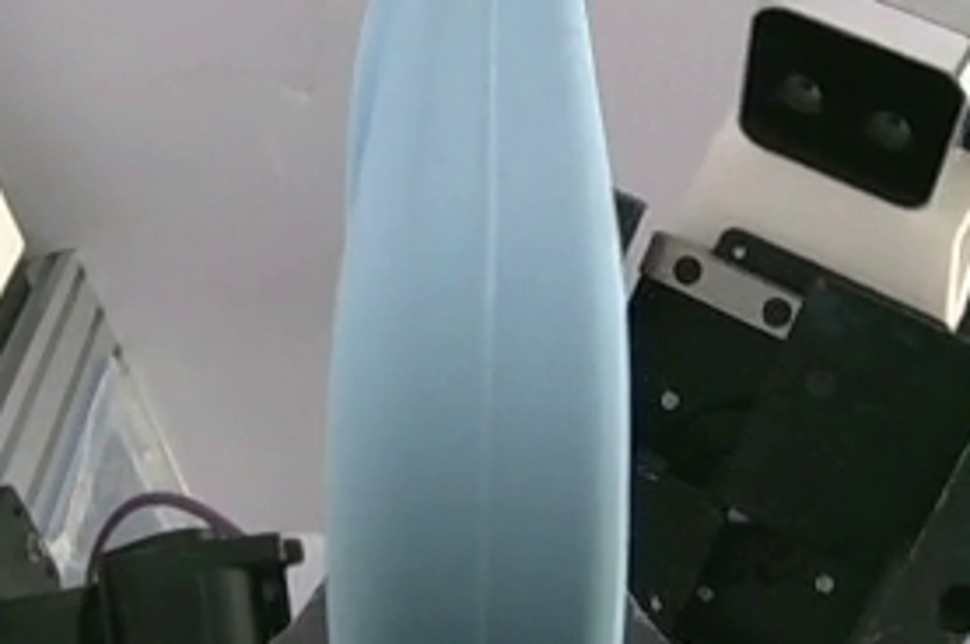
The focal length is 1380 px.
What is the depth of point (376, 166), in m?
0.08
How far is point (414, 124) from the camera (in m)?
0.08
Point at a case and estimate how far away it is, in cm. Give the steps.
Pixel: (477, 393)
Edges: (330, 547), (625, 547)
Apparent span = 625 - 330 = 295 px
True span ≈ 1.5 cm
Depth = focal length * true span / apparent span = 1380 * 1.5 / 295 = 7.0 cm
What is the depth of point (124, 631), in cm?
55.0
